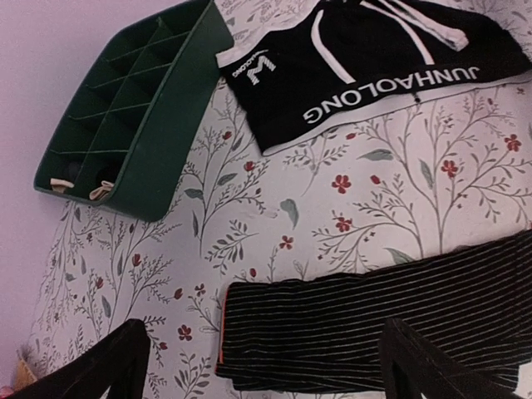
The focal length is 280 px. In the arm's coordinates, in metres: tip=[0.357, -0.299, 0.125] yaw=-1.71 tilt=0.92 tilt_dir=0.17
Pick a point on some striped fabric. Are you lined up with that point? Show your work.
Striped fabric: pixel (296, 336)
Spot straight below the gripper: (322, 324)
Error right in the image ≈ -0.019 m
Error up in the image ≈ -0.009 m
Image right, in the arm's axes = (cos(yaw), sin(yaw)) = (cos(-1.71), sin(-1.71)) = (-0.139, -0.990)
Image up, in the arm's axes = (-sin(yaw), cos(yaw)) = (0.990, -0.139)
Move = error right × image right + error up × image up = -0.019 × (-0.139, -0.990) + (-0.009) × (0.990, -0.139) = (-0.006, 0.020) m
Goal = tip + move = (0.357, -0.299) + (-0.006, 0.020) = (0.351, -0.279) m
Distance to move = √((-0.006)² + 0.020²) = 0.021 m
Lined up (within 0.02 m)? 0.021 ≥ 0.02, so no
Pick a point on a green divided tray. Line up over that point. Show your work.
Green divided tray: pixel (131, 118)
Spot straight below the gripper: (322, 324)
Error right in the image ≈ -0.204 m
Error up in the image ≈ 0.224 m
Image right, in the arm's axes = (cos(yaw), sin(yaw)) = (cos(-1.71), sin(-1.71)) = (-0.139, -0.990)
Image up, in the arm's axes = (-sin(yaw), cos(yaw)) = (0.990, -0.139)
Move = error right × image right + error up × image up = -0.204 × (-0.139, -0.990) + 0.224 × (0.990, -0.139) = (0.250, 0.171) m
Goal = tip + move = (0.357, -0.299) + (0.250, 0.171) = (0.607, -0.128) m
Distance to move = √(0.250² + 0.171²) = 0.303 m
Already lined up (within 0.02 m)? 0.303 ≥ 0.02, so no
